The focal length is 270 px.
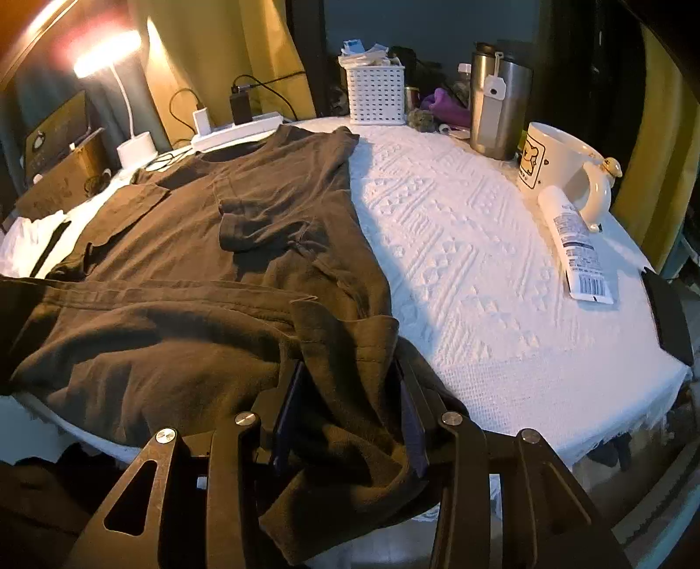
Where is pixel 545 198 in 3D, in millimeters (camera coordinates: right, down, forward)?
(187, -95, 193)

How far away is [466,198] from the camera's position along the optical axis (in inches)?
9.11

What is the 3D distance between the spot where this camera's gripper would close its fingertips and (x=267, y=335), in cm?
4.6

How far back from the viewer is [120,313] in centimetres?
13.9

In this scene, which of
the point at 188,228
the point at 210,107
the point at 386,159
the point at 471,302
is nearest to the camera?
the point at 471,302

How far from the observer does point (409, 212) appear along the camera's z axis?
0.22 metres

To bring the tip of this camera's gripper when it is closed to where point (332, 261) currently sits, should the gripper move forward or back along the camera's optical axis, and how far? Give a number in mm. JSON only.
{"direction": "forward", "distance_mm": 45}

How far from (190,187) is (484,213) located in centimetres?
35.4

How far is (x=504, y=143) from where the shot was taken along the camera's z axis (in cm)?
27.3

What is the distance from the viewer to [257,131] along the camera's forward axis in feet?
1.43

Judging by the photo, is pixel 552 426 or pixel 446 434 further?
pixel 552 426

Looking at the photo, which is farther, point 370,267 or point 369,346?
point 370,267

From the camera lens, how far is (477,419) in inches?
4.43

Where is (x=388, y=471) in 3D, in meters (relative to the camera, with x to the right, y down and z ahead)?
(0.016, 0.069, 0.090)

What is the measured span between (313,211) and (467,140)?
1.020 ft

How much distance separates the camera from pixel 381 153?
31.0cm

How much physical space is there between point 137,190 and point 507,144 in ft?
1.76

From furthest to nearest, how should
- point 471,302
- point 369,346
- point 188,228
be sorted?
1. point 188,228
2. point 471,302
3. point 369,346

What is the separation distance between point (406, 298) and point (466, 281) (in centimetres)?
4.4

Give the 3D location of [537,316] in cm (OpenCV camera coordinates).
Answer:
(12.2, 1.2, 14.4)

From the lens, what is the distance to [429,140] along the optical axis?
0.34 m

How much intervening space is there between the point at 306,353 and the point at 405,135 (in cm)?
38.5

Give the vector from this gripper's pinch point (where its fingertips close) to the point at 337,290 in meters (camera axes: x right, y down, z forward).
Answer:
(-0.008, -0.041, 0.033)

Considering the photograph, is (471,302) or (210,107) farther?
(210,107)

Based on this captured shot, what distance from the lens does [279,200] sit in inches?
9.41

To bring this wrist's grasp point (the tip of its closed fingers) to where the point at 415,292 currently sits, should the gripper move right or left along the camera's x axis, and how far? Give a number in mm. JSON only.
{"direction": "right", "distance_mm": 41}

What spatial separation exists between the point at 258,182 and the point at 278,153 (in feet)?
0.28
